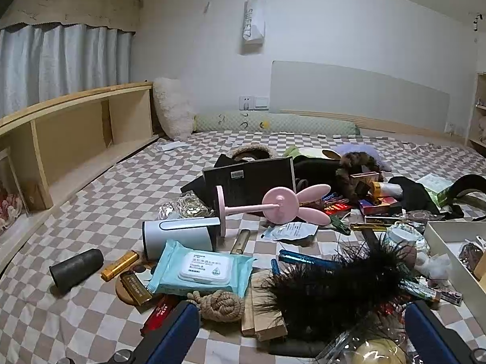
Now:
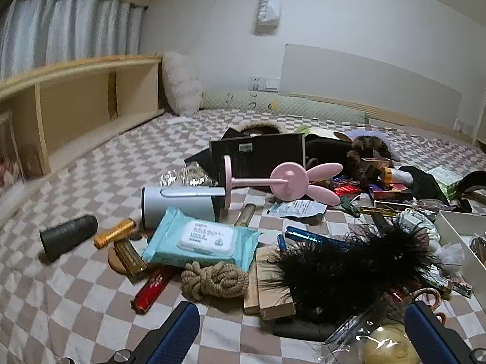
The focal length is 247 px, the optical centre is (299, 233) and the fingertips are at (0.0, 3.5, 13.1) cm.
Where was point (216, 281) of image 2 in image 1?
[215, 308]
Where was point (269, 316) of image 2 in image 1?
[263, 337]
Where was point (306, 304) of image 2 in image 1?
[297, 324]
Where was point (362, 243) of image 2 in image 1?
[347, 267]
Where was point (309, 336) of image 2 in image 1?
[301, 353]
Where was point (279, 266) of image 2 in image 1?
[271, 291]
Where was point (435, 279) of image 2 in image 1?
[422, 291]
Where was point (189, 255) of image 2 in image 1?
[190, 285]
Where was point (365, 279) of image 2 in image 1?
[350, 299]
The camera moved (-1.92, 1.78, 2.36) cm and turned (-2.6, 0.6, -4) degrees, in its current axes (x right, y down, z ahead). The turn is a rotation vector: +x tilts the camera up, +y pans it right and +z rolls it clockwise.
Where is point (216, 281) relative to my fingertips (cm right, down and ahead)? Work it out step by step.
In image 1: (215, 308)
Lens distortion: small
With the camera's turn undone = (215, 308) rotated by (2.6, -0.6, 4) degrees = (209, 290)
Shift in y = 290 − 281 = 9 px, too small to triangulate
Estimated depth ≈ 24.9 cm
Right of the camera ≈ -8.9 cm
Down from the camera ≈ 5.1 cm
From the fingertips = (right, down, depth) − fingertips = (-8.9, 5.1, 24.9) − (0.0, 3.5, 13.1) = (-8.9, 1.6, 11.8) cm
Would the fingertips close on that exact spot? no
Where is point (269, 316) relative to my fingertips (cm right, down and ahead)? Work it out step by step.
In image 1: (263, 337)
Lens distortion: too large to triangulate
Estimated depth ≈ 23.1 cm
Right of the camera ≈ -3.0 cm
Down from the camera ≈ 8.1 cm
From the fingertips = (right, down, depth) − fingertips = (-3.0, 8.1, 23.1) − (0.0, 3.5, 13.1) = (-3.0, 4.6, 10.0) cm
Would the fingertips close on that exact spot? no
